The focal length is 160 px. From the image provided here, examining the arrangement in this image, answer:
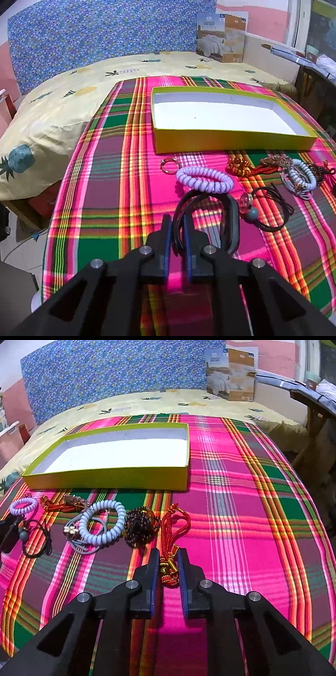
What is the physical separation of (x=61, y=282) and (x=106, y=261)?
0.157 ft

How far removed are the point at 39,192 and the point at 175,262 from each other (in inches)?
23.42

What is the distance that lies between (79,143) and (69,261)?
6.42 inches

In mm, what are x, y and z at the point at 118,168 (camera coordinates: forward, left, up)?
(169, 55, 0)

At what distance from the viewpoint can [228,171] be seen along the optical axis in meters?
0.17

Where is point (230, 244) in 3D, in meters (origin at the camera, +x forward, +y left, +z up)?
(0.100, -0.046, -0.056)

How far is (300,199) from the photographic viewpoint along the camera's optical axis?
0.14m

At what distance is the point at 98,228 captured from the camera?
0.12 m

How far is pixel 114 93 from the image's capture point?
1.072 feet

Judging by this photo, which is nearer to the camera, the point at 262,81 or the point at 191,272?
the point at 191,272

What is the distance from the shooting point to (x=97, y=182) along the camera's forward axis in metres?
0.16

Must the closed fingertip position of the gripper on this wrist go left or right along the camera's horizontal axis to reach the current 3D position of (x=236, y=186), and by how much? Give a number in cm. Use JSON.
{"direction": "right", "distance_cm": 6.5}

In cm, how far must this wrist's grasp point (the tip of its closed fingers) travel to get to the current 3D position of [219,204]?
4.5

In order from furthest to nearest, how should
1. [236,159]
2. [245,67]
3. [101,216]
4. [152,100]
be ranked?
[245,67], [152,100], [236,159], [101,216]

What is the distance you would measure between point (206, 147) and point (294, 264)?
16.1 centimetres

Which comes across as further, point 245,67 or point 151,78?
point 245,67

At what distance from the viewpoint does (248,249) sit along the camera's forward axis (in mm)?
109

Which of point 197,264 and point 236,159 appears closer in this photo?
point 197,264

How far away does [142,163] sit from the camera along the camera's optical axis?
176 millimetres

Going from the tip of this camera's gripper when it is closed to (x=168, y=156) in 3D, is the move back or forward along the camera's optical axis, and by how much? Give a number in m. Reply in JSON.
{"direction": "forward", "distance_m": 0.056}

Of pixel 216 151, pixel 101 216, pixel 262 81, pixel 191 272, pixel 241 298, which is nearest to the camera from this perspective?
pixel 241 298

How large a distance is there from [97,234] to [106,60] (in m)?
1.38

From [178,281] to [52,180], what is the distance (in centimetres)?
56.7

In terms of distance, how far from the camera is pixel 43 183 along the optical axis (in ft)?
1.45

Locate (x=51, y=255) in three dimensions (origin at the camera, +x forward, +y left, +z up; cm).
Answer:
(9.7, 10.6, -7.4)

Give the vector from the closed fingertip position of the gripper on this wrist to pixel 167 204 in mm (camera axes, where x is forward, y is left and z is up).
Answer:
(13, 7, 10)

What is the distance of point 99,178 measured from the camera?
15.9cm
